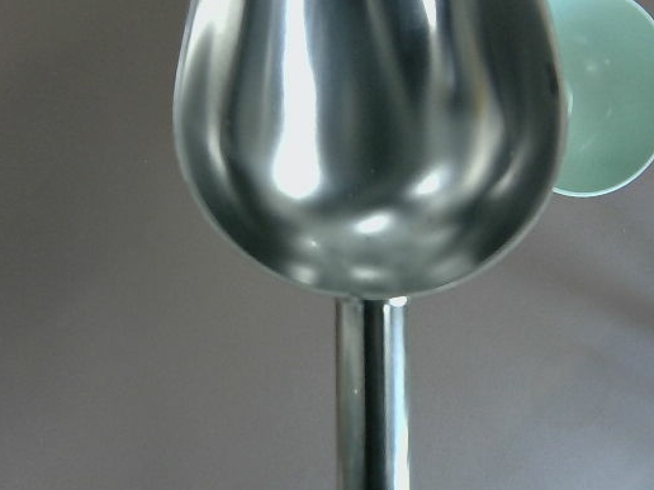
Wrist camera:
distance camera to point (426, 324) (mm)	429
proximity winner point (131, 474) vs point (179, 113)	point (179, 113)
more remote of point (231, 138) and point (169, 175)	point (169, 175)
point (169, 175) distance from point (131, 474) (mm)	202
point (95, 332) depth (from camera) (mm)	383
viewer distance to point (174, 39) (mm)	372
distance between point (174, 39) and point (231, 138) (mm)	275
